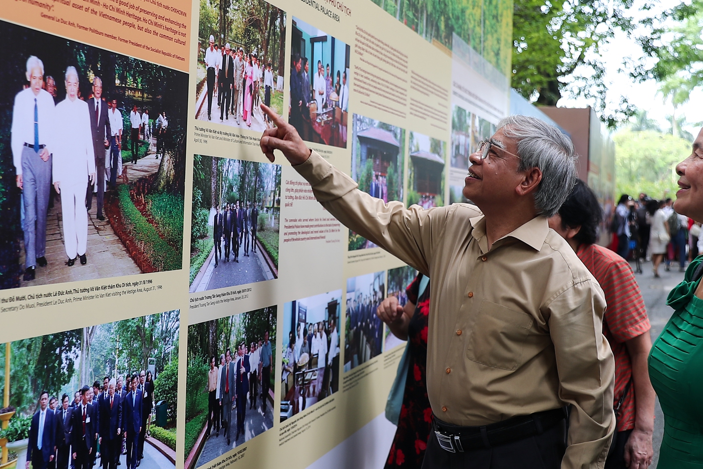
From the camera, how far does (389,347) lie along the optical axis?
13.6ft

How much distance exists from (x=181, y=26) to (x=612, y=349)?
6.79 ft

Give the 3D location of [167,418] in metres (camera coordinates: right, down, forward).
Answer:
(-0.45, 0.45, 2.17)

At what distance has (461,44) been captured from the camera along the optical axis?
5103 millimetres

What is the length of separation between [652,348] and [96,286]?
4.38ft

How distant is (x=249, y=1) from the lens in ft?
7.97

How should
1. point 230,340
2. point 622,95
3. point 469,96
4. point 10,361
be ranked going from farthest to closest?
1. point 622,95
2. point 469,96
3. point 230,340
4. point 10,361

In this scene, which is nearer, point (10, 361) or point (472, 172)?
point (10, 361)

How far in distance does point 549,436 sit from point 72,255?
5.01 feet

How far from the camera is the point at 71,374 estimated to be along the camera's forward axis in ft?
5.86

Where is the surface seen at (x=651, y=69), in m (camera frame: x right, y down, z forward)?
(8.35, -4.61, 24.25)

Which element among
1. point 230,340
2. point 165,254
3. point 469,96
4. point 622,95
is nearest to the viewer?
point 165,254

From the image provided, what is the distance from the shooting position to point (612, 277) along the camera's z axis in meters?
3.40

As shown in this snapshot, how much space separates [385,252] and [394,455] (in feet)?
3.11

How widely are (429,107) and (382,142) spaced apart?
77 centimetres

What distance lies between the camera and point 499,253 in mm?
2649

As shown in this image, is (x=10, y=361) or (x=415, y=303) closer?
(x=10, y=361)

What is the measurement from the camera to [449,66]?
4.76 m

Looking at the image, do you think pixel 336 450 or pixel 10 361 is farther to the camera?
pixel 336 450

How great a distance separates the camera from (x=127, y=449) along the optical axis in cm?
201

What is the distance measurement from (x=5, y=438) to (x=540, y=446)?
1.53 m

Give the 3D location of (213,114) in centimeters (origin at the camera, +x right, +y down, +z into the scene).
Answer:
(-36, -31, 227)

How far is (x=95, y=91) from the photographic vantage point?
1781mm
